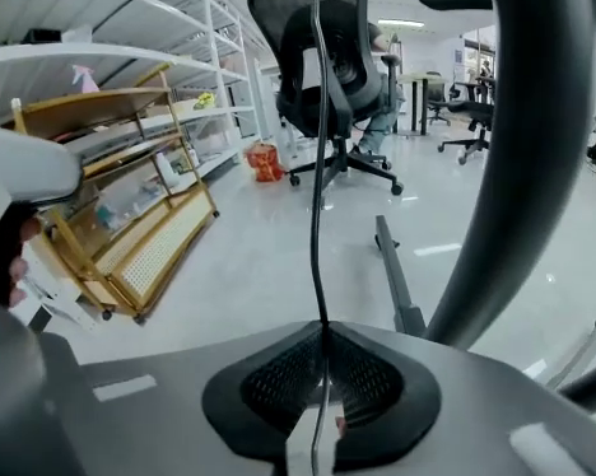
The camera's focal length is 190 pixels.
The point at (380, 107) closer than the point at (471, 177)? -> yes
how far away is the point at (228, 112) from the camera in this shot
Tell me briefly. -> Depth: 1.71 meters.
The point at (262, 167) further away than the point at (386, 143)? -> no
How far from the camera would you say the point at (205, 159) is? Tell me briefly. -> That's 1.62 meters.
Distance of the point at (401, 242) from the lens? Tell me briefly. -> 0.60 meters from the camera.
